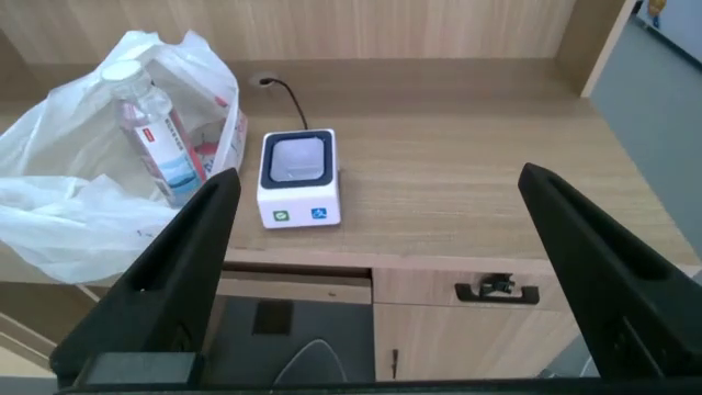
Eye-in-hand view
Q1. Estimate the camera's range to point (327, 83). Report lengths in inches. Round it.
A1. 27in

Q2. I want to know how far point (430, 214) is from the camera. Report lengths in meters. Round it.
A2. 0.46m

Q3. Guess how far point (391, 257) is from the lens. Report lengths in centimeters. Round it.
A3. 43cm

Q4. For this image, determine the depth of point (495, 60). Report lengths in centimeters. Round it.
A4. 72cm

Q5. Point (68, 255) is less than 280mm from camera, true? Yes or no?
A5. no

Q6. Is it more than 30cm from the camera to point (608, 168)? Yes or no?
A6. yes

